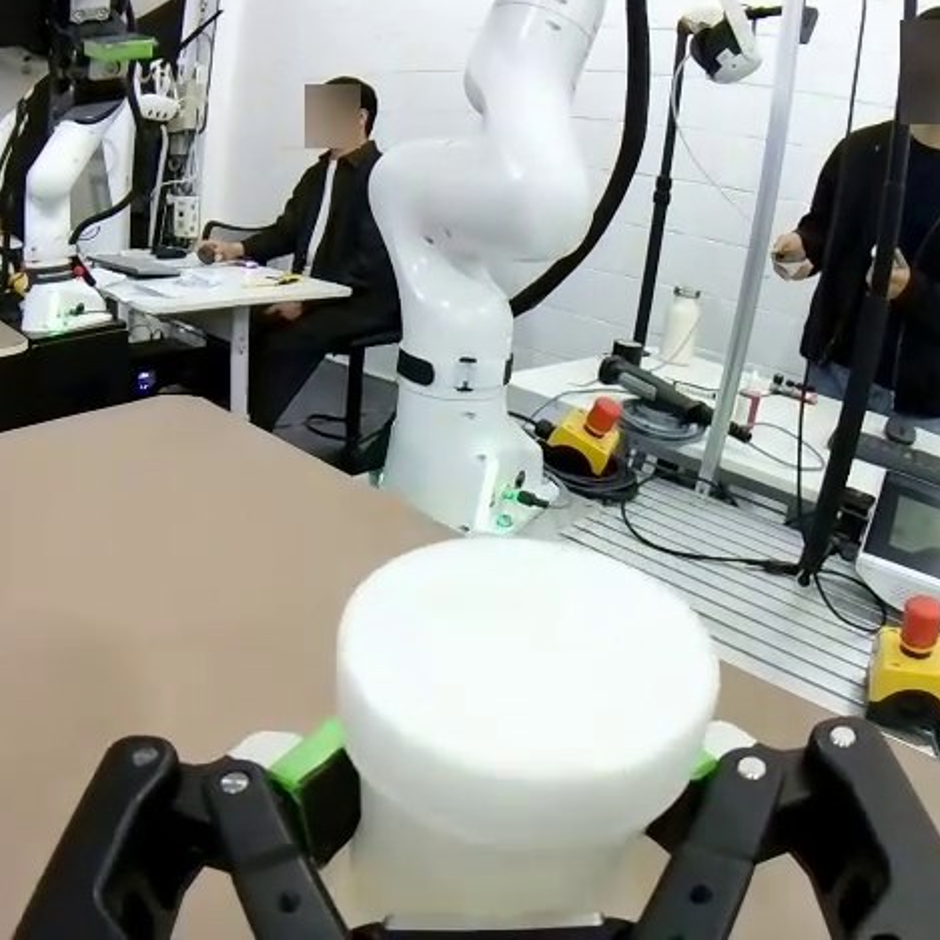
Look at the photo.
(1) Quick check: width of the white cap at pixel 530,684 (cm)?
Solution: about 5.2 centimeters
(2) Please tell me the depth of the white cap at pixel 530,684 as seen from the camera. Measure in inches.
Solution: about 3.7 inches
